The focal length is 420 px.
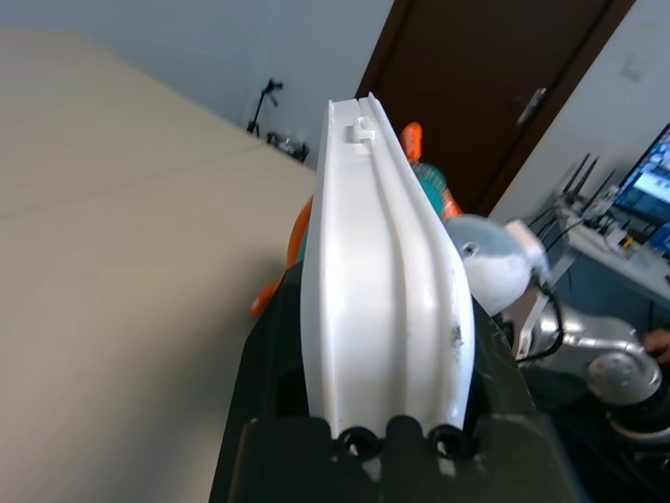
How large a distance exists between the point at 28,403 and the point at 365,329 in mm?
322

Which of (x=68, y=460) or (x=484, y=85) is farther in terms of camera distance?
(x=484, y=85)

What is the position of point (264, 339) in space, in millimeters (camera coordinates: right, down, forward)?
(-15, 18, 88)

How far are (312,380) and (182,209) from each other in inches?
21.17

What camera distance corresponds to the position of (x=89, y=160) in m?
0.560

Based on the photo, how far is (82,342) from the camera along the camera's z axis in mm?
348

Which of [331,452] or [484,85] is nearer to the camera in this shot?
[331,452]

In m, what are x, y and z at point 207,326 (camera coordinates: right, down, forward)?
(-0.132, 0.074, 0.425)

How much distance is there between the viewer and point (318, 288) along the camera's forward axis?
0.083 meters

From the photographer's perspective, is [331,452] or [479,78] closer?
[331,452]

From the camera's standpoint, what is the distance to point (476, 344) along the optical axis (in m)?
0.083

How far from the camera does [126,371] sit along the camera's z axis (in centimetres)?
34.5

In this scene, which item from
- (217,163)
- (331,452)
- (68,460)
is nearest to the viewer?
(331,452)

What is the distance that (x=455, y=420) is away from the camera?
7.4cm

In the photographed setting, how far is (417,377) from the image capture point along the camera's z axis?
0.250 feet

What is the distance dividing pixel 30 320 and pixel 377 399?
1.231 feet

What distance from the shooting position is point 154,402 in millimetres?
335

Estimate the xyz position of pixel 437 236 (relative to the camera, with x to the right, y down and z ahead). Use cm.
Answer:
(2.2, -0.4, 9.1)

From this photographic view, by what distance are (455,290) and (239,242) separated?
1.668 feet

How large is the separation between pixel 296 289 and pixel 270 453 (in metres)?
0.042

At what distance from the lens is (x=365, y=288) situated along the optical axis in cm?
8.4

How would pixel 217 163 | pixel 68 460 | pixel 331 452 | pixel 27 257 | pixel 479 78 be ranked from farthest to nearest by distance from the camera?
pixel 479 78 → pixel 217 163 → pixel 27 257 → pixel 68 460 → pixel 331 452

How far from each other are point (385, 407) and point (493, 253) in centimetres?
22.9
